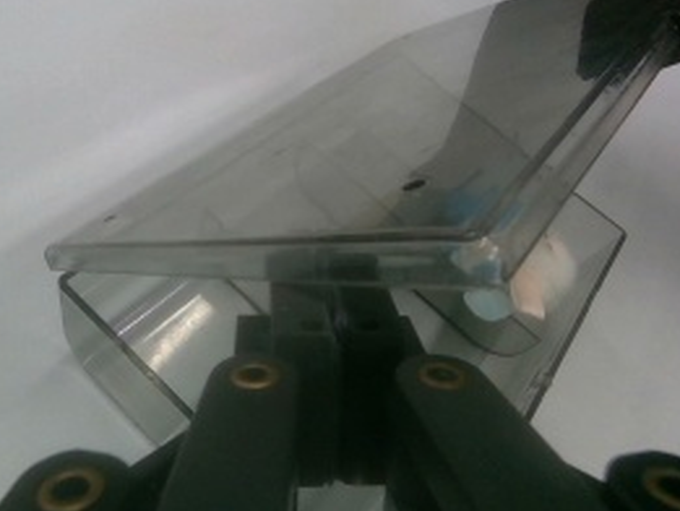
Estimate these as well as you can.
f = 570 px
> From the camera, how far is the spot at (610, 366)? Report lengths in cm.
26.6 centimetres
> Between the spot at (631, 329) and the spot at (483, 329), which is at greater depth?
The spot at (631, 329)
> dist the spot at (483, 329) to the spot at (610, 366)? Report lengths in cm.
7.1 centimetres
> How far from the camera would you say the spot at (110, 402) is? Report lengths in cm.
17.1 centimetres
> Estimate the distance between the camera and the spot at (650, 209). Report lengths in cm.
34.6 centimetres
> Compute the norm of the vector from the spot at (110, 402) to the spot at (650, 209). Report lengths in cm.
31.0 centimetres
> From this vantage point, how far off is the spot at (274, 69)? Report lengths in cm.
29.1 centimetres
